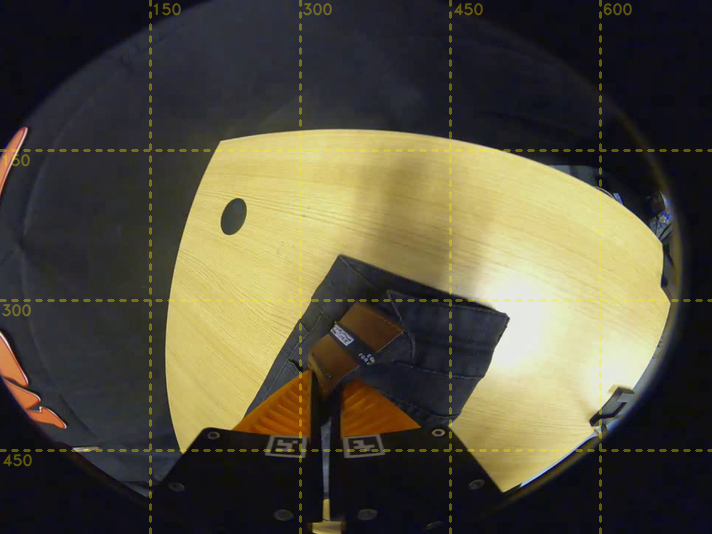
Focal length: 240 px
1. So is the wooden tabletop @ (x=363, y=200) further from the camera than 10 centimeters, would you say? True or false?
true
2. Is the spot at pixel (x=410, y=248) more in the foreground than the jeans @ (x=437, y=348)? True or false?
false
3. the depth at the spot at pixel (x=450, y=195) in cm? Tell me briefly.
Roughly 19.4 centimeters from the viewpoint.
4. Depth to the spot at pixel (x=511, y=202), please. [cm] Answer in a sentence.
Its depth is about 17.2 centimeters.
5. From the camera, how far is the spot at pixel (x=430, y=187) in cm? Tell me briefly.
Around 20.1 centimeters.
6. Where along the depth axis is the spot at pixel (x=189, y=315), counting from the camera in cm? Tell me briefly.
Somewhere near 31.4 centimeters.
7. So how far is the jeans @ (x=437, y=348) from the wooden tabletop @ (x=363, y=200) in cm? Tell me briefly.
roughly 16.4 centimeters
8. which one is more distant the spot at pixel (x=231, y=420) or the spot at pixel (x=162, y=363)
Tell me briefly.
Probably the spot at pixel (x=162, y=363).
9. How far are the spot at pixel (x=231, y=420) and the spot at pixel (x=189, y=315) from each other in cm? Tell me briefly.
roughly 21.1 centimeters
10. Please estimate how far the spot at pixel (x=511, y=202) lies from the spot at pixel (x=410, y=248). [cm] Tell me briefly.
~10.9 centimeters
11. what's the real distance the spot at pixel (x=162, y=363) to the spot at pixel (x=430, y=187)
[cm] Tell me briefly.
61.1 centimeters or so.
